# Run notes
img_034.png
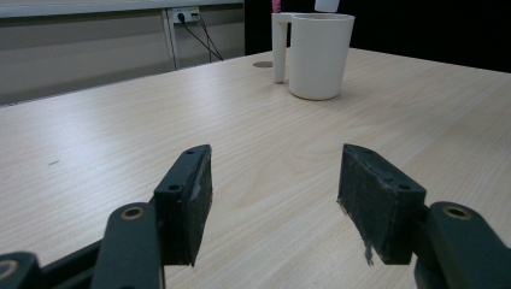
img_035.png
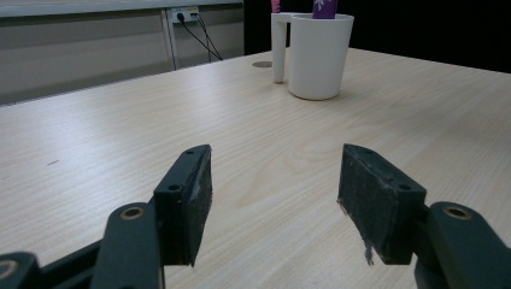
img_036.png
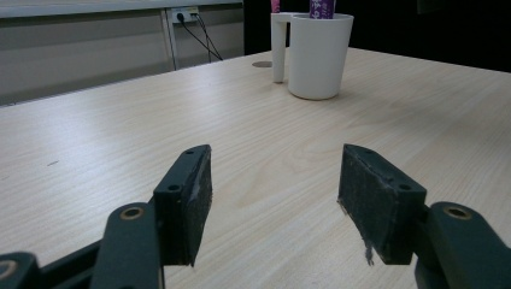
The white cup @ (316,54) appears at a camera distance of 12 in.
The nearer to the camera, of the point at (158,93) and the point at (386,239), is the point at (386,239).
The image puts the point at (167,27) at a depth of 58 in.
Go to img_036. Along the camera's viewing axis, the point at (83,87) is 53 in out.
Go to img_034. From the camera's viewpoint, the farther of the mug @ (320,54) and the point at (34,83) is the point at (34,83).
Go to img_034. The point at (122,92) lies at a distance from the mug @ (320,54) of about 11 in.
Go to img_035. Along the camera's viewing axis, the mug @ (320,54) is 12 in out.
